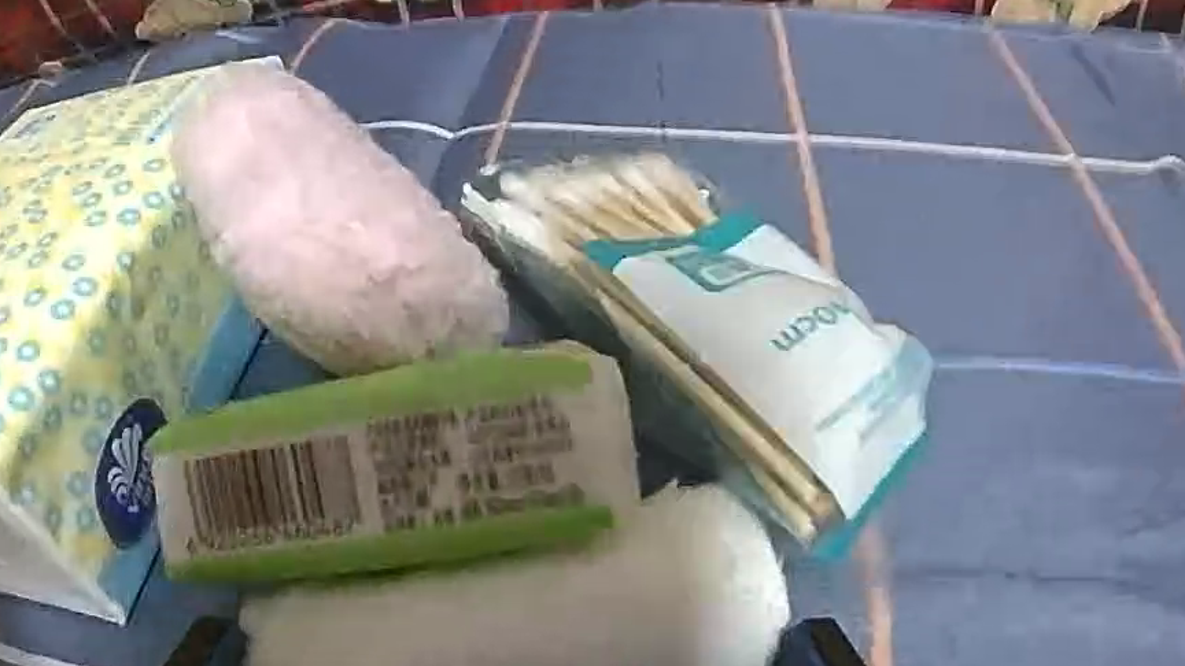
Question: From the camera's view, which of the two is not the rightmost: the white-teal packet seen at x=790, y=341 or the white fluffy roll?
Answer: The white fluffy roll.

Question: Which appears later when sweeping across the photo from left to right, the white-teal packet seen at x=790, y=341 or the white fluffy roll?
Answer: The white-teal packet.

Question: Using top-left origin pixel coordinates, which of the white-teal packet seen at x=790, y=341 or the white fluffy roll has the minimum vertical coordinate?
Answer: The white-teal packet.

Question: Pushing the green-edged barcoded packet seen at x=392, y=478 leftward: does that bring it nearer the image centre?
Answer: No.

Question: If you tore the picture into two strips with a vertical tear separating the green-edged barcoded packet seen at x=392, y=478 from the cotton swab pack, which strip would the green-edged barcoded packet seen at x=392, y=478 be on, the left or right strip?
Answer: Left.

